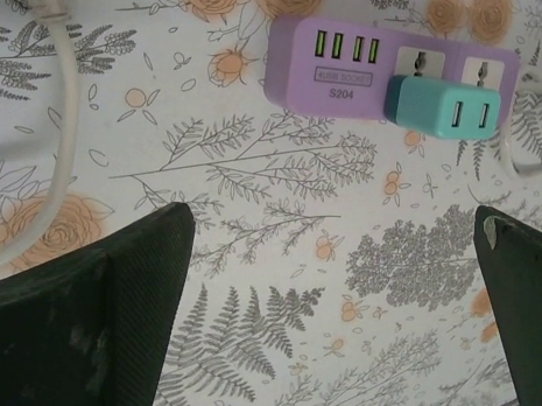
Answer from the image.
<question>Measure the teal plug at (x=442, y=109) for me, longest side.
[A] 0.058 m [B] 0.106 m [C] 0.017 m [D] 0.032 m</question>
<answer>[A]</answer>
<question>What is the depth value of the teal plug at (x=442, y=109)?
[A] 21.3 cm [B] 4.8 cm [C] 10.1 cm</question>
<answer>[A]</answer>
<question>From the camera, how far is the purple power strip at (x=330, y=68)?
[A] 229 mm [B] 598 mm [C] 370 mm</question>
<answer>[A]</answer>
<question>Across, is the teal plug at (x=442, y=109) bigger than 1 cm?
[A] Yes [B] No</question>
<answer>[A]</answer>
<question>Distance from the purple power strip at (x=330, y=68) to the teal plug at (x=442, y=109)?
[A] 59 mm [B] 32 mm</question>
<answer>[A]</answer>
